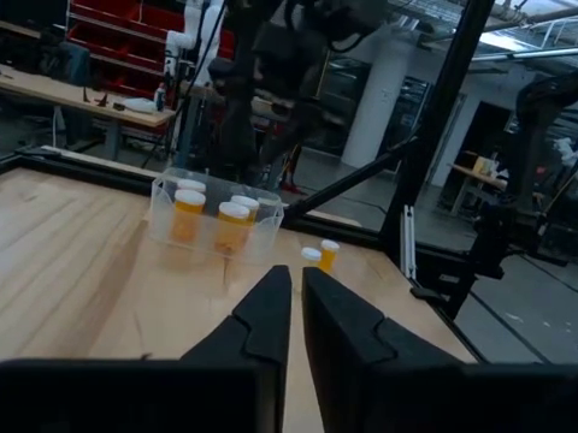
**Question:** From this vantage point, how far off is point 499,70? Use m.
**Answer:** 5.10 meters

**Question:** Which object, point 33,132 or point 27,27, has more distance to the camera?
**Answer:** point 33,132

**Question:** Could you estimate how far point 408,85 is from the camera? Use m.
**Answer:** 5.12 meters

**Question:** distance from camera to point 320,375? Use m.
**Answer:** 0.09 meters

